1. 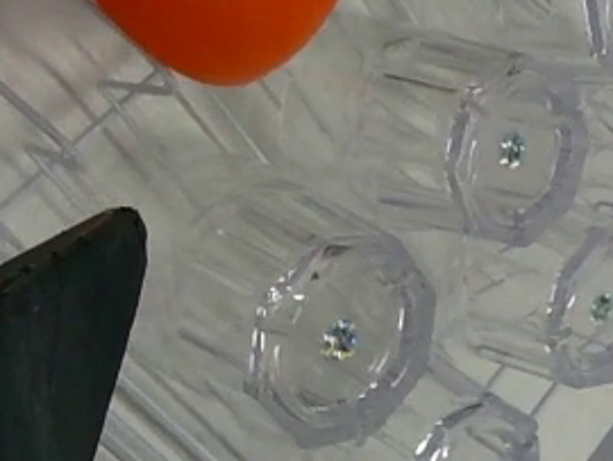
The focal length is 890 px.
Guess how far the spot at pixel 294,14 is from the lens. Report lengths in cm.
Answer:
23.1 centimeters
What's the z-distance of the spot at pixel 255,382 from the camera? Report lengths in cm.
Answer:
25.5 centimeters
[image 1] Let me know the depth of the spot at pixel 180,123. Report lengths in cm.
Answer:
34.6 centimeters
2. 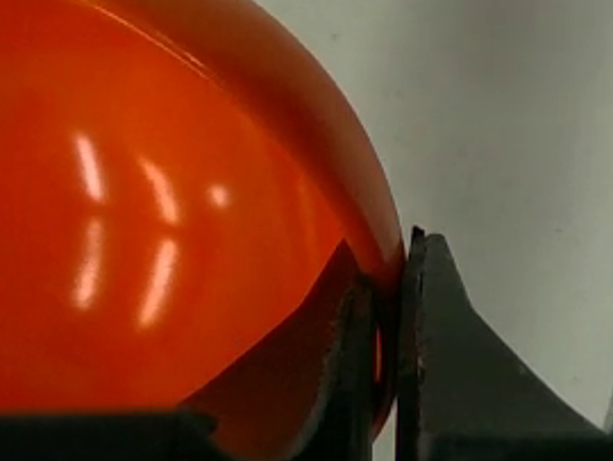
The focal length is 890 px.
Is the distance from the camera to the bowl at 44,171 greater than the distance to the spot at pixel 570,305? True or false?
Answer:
False
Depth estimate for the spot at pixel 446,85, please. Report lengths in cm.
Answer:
31.8 centimeters
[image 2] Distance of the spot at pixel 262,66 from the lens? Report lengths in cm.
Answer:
11.5 centimeters
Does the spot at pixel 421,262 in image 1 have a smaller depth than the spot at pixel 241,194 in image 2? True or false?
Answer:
False
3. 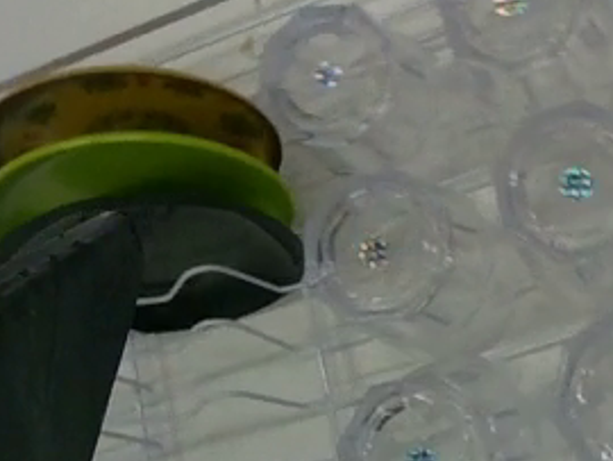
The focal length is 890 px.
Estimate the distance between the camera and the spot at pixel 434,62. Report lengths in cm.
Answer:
48.5 centimeters
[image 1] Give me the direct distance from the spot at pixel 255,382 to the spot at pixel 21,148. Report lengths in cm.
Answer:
12.7 centimeters
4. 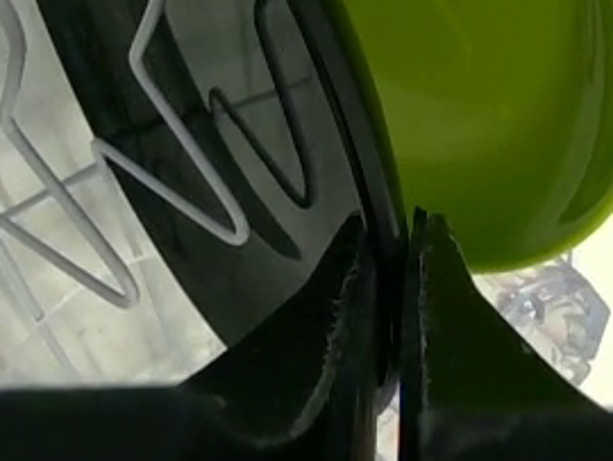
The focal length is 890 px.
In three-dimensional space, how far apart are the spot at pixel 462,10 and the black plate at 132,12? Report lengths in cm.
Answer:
7.1 centimeters
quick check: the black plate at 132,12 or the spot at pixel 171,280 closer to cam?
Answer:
The black plate at 132,12
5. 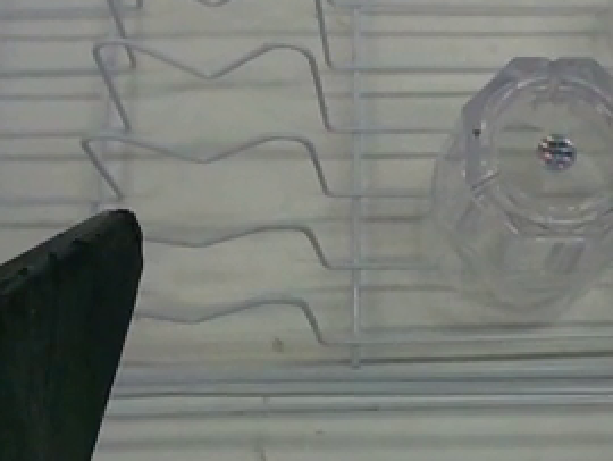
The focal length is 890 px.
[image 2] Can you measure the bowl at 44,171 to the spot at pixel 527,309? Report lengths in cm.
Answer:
21.2 centimeters
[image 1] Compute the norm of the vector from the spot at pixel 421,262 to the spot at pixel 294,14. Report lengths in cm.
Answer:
11.5 centimeters
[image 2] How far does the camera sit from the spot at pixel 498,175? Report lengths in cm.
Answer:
32.2 centimeters
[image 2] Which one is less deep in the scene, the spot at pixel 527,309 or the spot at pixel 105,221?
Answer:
The spot at pixel 105,221
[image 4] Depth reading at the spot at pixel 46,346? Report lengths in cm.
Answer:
29.7 centimeters
